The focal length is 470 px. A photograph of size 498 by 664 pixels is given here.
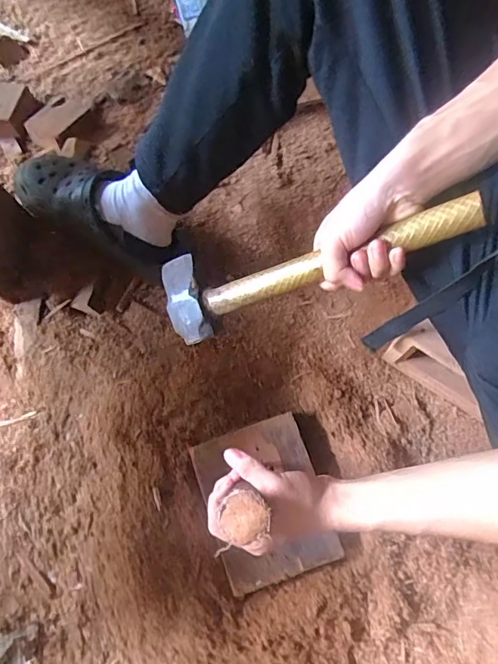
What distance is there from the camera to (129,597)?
0.557 m

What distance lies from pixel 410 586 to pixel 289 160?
0.607 metres

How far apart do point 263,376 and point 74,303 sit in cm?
28.7

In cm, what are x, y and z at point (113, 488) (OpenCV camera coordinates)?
(-17.7, 20.4, 61.1)

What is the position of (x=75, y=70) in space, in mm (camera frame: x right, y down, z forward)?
(-315, -475, 851)

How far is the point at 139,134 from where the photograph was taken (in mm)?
779

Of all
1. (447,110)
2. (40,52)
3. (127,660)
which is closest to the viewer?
(447,110)

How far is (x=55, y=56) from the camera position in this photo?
864mm

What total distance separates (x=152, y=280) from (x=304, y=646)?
513mm

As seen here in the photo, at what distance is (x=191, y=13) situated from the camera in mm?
867

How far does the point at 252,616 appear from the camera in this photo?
1.796ft

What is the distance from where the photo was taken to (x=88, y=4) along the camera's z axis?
3.005 ft

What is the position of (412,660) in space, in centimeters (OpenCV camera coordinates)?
(19.4, 39.0, 55.2)

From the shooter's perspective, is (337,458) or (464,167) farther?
(337,458)

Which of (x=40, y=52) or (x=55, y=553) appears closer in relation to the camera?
(x=55, y=553)

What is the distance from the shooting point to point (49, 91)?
84.5 centimetres

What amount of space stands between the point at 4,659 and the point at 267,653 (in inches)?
12.60

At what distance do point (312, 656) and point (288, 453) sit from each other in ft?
0.749

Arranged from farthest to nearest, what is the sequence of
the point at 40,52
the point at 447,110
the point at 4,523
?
the point at 40,52 → the point at 4,523 → the point at 447,110

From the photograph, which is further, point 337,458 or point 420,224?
point 337,458

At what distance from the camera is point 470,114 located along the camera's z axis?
357 mm

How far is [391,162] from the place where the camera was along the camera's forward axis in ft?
1.241

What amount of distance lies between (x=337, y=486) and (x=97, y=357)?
1.317ft
